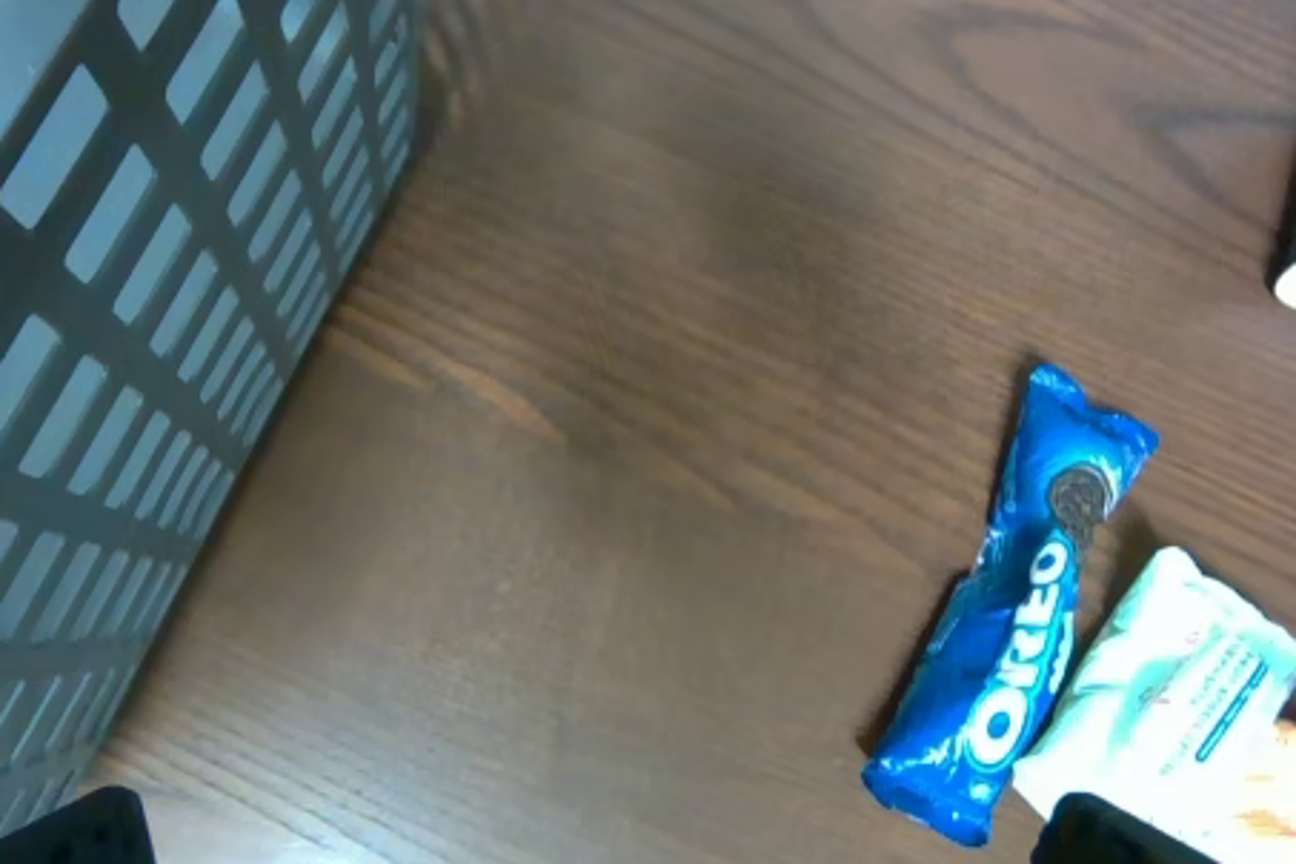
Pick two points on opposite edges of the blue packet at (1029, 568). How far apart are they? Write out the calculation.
Real span ~ 18.0 cm
Endpoints: (924, 819), (1096, 410)
Apparent span = sqrt((1096 - 924)**2 + (819 - 410)**2) = 444 px
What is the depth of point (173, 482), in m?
0.27
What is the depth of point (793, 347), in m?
0.40
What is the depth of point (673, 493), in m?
0.39
